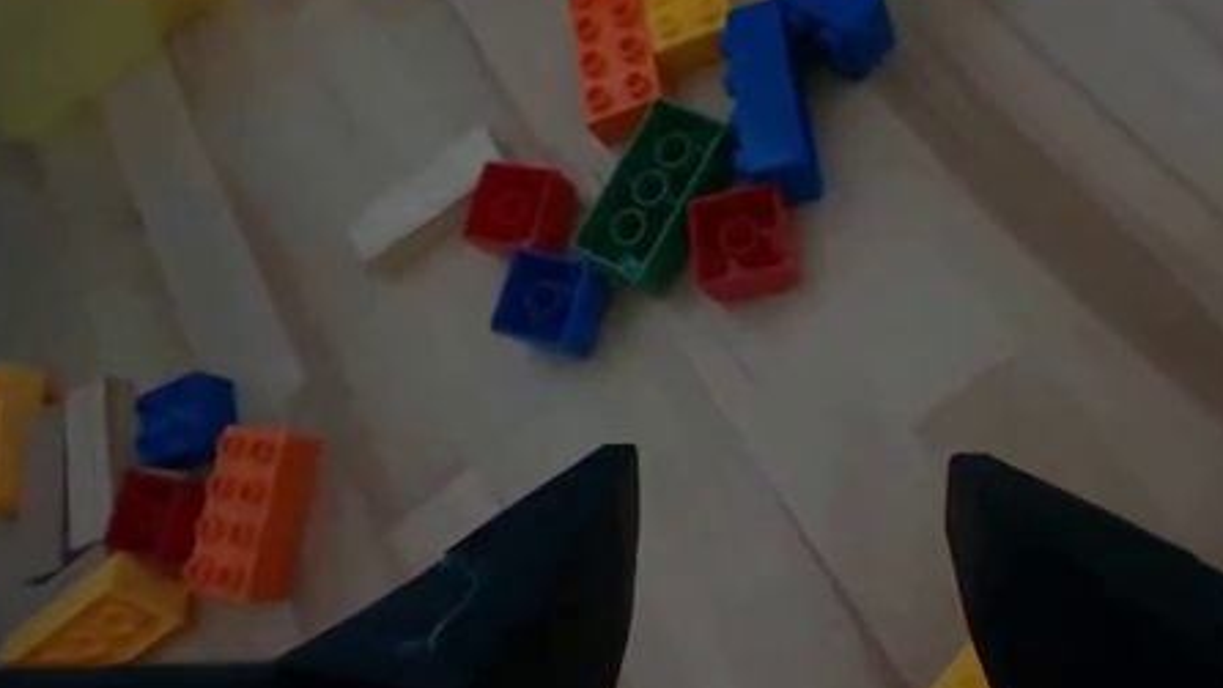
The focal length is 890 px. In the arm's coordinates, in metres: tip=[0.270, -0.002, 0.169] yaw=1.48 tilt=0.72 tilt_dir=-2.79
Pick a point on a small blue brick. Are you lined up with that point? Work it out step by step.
Small blue brick: at (834, 4)
Going straight down, the gripper lands at: (961, 538)
Offset right in the image ≈ -0.026 m
Offset up in the image ≈ 0.172 m
Image right, in the arm's axes = (cos(yaw), sin(yaw)) = (cos(1.48), sin(1.48)) = (0.091, 0.996)
Image up, in the arm's axes = (-sin(yaw), cos(yaw)) = (-0.996, 0.091)
Move = offset right · image right + offset up · image up = -0.026 · (0.091, 0.996) + 0.172 · (-0.996, 0.091) = (-0.174, -0.010) m
New position = tip + move = (0.270, -0.002) + (-0.174, -0.010) = (0.096, -0.012) m
Distance to move = √((-0.174)² + (-0.010)²) = 0.174 m
Lined up (within 0.02 m)? 0.174 ≥ 0.02, so no
